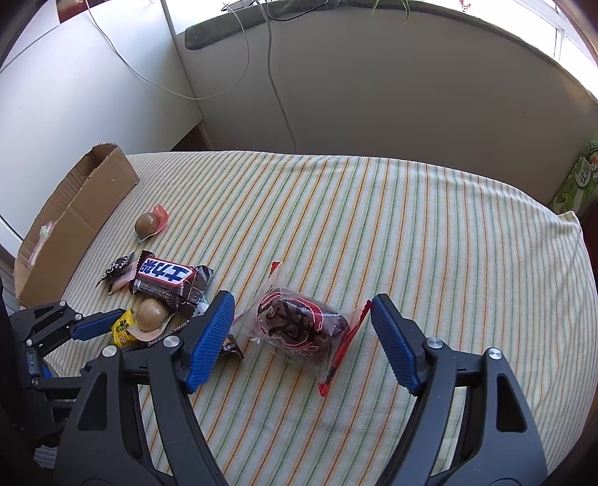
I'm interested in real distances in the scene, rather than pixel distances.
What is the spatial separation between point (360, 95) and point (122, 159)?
0.471 meters

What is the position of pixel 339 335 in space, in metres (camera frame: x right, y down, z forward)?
(0.020, 0.049, 0.106)

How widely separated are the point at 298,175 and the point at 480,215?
167mm

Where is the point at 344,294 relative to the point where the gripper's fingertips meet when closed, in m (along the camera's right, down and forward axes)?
(0.027, 0.000, 0.011)

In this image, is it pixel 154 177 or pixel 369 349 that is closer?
pixel 369 349

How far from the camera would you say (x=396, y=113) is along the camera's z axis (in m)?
0.433

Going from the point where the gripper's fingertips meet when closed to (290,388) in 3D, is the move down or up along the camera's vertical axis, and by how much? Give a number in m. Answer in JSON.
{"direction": "down", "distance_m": 0.050}

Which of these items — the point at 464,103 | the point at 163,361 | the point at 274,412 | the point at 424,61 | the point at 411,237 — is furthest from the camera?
the point at 464,103

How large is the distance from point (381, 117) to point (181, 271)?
1.669ft

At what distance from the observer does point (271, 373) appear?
11.8cm

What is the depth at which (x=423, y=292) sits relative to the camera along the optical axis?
5.11 inches

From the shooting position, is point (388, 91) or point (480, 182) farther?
point (388, 91)

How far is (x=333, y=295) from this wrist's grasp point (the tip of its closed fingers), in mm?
23

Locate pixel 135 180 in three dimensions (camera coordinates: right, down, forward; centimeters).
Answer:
(-22.9, -7.8, 25.6)

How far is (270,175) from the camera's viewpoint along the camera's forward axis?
0.213m

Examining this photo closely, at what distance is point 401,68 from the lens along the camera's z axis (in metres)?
0.346

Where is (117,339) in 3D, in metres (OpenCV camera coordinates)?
(-0.136, 0.077, 0.119)

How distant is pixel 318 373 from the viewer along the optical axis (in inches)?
4.35

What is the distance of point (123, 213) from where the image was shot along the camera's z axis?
226mm

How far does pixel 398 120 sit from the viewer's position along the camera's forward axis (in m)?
0.446

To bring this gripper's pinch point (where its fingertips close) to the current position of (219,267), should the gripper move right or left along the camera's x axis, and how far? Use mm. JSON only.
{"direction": "left", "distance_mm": 61}

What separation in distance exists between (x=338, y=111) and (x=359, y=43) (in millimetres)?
179

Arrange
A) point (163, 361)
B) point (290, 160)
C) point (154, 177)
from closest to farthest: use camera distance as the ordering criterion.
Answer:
point (163, 361), point (290, 160), point (154, 177)

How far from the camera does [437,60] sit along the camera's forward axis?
298mm

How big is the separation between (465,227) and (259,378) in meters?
0.182

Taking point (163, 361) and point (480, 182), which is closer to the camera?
point (163, 361)

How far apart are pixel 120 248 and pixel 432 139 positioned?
619 mm
